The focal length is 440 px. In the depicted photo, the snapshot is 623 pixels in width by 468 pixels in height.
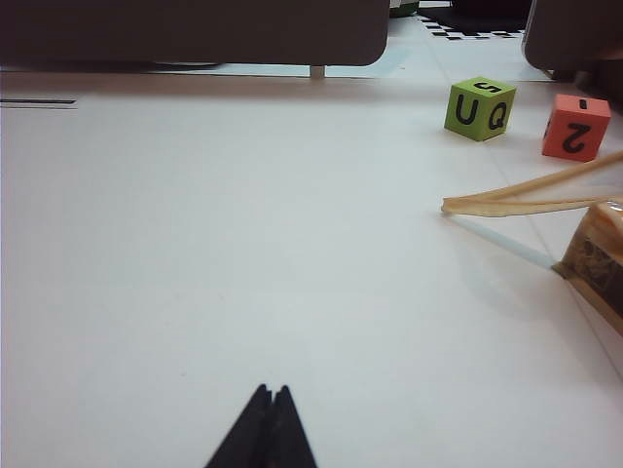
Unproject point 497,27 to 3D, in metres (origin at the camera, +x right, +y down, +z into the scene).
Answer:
(0.392, -0.443, 0.964)

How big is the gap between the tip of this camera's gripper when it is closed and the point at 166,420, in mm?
158

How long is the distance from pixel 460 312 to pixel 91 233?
0.287 meters

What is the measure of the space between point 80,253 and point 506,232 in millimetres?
334

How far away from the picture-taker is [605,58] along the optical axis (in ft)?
1.934

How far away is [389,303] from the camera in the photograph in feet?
0.967

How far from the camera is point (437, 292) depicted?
30.5cm

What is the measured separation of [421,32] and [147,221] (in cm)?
80.0

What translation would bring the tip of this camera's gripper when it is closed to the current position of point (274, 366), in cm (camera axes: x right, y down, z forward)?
(-1.6, 3.9, 15.8)

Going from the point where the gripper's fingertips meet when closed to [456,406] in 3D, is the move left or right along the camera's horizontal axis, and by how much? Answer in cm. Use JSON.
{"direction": "right", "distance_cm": 8.2}

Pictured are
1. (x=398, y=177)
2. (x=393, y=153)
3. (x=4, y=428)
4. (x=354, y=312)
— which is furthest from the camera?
(x=393, y=153)

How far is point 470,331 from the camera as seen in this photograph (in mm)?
276

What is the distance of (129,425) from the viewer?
0.736 feet

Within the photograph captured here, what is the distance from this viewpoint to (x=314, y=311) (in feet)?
0.948

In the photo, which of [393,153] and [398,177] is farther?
[393,153]

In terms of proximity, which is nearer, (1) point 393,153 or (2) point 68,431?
(2) point 68,431

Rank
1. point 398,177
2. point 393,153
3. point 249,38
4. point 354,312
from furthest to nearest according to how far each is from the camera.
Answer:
point 249,38, point 393,153, point 398,177, point 354,312

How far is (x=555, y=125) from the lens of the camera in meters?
0.460

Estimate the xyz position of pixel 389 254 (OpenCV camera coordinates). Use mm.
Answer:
(56, 17, 337)

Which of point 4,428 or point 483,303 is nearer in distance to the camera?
point 4,428

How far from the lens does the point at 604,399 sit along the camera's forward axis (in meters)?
0.239

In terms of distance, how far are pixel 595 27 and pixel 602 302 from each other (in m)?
0.498

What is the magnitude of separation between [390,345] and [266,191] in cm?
20.1

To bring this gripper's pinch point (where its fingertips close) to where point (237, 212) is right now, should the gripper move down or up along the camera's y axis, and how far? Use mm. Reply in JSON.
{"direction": "up", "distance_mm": 55}

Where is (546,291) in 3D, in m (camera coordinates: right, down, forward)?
(0.158, 0.040, 0.307)

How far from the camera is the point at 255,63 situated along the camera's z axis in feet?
2.412

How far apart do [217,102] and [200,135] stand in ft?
0.342
